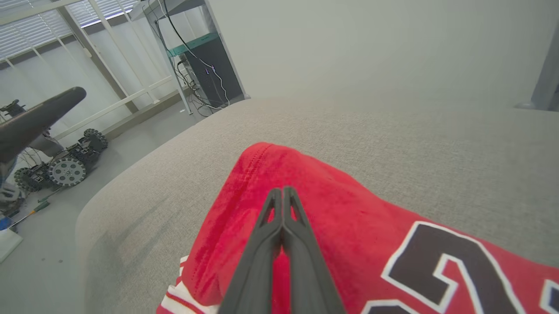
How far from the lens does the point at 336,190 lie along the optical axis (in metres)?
0.15

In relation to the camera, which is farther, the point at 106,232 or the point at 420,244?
the point at 106,232

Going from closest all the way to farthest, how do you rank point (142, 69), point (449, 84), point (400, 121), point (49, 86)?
1. point (400, 121)
2. point (449, 84)
3. point (49, 86)
4. point (142, 69)

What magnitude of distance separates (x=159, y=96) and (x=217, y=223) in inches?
107.69

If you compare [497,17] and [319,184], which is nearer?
[319,184]

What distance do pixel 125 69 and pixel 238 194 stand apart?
272.3 centimetres

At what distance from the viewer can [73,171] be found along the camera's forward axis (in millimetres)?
1418

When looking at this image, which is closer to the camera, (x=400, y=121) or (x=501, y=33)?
(x=400, y=121)

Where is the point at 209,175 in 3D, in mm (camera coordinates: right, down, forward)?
(-104, 2, 324)

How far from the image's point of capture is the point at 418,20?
46.7 cm

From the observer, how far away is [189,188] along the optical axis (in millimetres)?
315

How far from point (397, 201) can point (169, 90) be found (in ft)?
9.21

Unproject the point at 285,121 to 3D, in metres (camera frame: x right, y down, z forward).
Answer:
(0.013, -0.097, 0.394)

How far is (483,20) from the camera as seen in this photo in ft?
1.30

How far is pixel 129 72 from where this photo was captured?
85.85 inches

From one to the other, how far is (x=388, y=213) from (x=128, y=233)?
12.23 inches

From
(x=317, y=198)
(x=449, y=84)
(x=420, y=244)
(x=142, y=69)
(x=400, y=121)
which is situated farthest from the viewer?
(x=142, y=69)

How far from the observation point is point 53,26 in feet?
5.62

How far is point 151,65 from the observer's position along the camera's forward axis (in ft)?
7.53

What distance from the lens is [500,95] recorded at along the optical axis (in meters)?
0.45

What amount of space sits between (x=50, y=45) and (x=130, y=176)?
95.18 inches

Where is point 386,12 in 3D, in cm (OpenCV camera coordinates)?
(25.8, -38.4, 49.8)

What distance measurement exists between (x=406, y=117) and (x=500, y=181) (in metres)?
0.14
